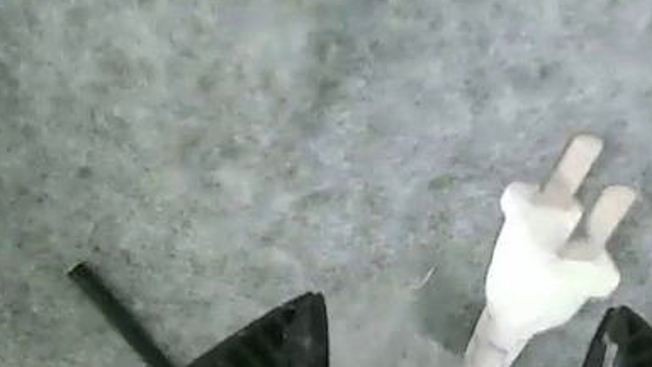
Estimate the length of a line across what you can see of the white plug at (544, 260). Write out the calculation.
True size: about 2.3 cm
Edge pixels: (495, 250), (618, 277)
Size in the image = sqrt((618 - 495)^2 + (277 - 250)^2) = 126 px
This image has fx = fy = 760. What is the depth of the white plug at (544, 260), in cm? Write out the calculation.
Distance from the camera = focal length * true size / size in the image = 760 * 2.3 / 126 = 13.9 cm
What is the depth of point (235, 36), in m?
0.14
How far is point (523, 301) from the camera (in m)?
0.14
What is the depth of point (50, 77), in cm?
15.2
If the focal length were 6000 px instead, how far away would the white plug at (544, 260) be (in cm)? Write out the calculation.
Distance from the camera = focal length * true size / size in the image = 6000 * 2.3 / 126 = 109.5 cm
